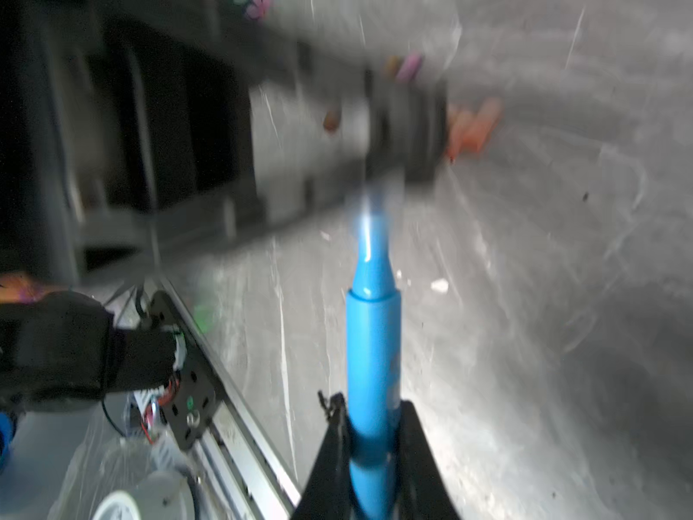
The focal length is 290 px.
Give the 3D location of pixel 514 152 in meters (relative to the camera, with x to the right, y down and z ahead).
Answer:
(0.126, -0.075, 0.208)

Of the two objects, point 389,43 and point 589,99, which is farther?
point 389,43

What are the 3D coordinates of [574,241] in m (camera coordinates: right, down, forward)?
(0.146, -0.011, 0.176)

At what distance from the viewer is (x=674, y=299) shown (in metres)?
0.146

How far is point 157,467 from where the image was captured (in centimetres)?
33.5

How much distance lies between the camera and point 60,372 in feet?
0.849

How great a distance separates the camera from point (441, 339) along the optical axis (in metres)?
0.207

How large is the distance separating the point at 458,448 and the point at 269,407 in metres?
0.170

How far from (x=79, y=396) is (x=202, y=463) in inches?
4.80

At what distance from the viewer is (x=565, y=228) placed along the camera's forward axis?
0.591 ft

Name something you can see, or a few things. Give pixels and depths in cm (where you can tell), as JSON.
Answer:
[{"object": "blue pen", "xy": [372, 342]}, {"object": "pink cap", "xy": [409, 65], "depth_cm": 27.7}, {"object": "brown cap", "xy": [332, 119]}, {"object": "grey marble table", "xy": [567, 315], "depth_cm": 17.0}]

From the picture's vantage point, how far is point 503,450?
17.3cm

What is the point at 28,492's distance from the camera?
482mm

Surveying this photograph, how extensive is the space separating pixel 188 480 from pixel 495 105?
0.430m

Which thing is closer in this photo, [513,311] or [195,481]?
[513,311]

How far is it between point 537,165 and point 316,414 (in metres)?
0.249

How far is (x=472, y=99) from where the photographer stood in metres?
0.236

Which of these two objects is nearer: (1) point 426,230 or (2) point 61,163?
(2) point 61,163
